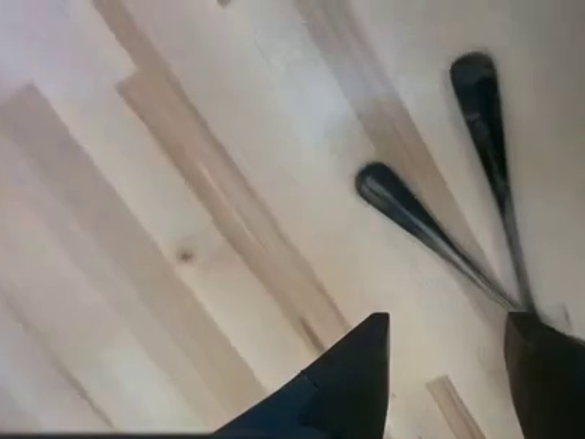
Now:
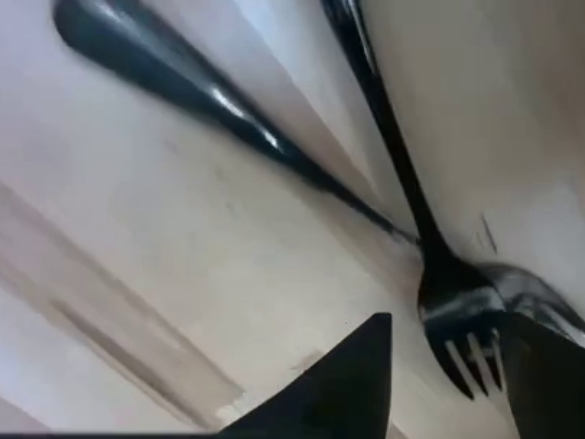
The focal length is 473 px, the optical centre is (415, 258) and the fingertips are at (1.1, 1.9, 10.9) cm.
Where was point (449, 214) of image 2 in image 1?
[543, 301]
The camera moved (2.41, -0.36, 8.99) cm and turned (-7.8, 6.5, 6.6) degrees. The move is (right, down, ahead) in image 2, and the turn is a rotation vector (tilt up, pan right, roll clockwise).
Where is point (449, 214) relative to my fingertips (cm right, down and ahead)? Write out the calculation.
In image 1: (543, 301)
Lens distortion: small
Corrected for the turn = (543, 301) rotated by (7.8, -6.5, -6.6) degrees = (487, 225)
Shift in x = 487 - 449 = 38 px
Pixels from centre = 487 - 415 = 72 px
Depth = (focal length * move right - pixels from centre * move ahead) / shift = (473 * 2.41 - 72 * 8.99) / 38 = (1139.93 - 647.28) / 38 = 492.65 / 38 = 13.0 cm
Right of the camera = (x - centre x) * depth / focal length = (449 - 415) * 13.0 / 473 = 0.9 cm
Down from the camera = (y - centre y) * depth / focal length = (214 - 258) * 13.0 / 473 = -1.2 cm
Offset = (right, down, depth) - fingertips = (0.9, -1.2, 13.0) - (1.1, 1.9, 10.9) = (-0.2, -3.1, 2.1) cm
Between the fingers? no
